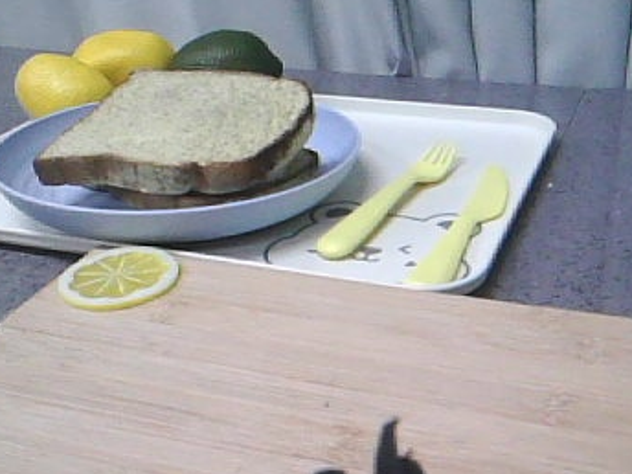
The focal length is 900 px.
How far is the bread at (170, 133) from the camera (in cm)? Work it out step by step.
Physical size ≈ 14.6 cm
Endpoints: (63, 133), (311, 133)
Size in pixels = 311 - 63 = 248 px
Distance = focal length · physical size / size in pixels = 900 · 14.6 / 248 = 53.0 cm
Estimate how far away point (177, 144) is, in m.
0.493
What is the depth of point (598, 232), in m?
0.510
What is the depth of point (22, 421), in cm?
35.7
